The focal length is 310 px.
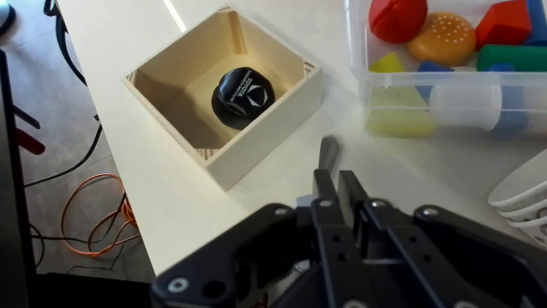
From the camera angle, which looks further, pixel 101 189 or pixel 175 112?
pixel 101 189

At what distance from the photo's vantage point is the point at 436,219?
0.12 m

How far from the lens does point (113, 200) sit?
1.24 metres

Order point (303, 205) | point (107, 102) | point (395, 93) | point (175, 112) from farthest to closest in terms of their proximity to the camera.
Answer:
point (107, 102) → point (175, 112) → point (395, 93) → point (303, 205)

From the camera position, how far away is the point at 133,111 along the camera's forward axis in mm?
348

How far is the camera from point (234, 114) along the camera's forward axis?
28.3 cm

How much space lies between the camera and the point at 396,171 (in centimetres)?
29.0

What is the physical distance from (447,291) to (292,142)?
24.3cm

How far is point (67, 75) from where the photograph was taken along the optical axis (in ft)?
5.13

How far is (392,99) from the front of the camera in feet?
0.78

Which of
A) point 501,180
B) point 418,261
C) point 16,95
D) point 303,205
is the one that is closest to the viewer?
point 418,261

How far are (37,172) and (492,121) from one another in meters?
1.61

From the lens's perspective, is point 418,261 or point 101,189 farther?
point 101,189

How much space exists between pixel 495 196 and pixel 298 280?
253 millimetres

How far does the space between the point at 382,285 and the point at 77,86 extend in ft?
5.88

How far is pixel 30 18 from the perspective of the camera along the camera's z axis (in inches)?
69.73

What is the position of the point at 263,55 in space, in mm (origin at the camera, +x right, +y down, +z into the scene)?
(-14, -106, 334)

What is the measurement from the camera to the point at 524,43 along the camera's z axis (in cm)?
30.6

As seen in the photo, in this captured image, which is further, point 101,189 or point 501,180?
point 101,189

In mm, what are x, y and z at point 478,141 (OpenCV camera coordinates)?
(191, -13, 296)

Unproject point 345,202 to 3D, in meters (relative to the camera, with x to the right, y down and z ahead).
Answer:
(0.033, 0.023, 0.151)

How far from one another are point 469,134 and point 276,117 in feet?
0.61

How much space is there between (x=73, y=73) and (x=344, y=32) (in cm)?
163.6
